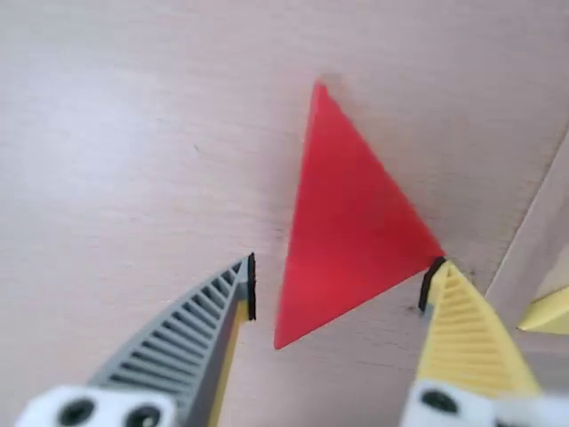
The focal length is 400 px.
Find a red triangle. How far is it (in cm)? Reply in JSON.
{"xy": [360, 239], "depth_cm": 12.3}
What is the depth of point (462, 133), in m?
0.114
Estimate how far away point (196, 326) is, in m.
0.095
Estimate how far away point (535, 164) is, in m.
0.118
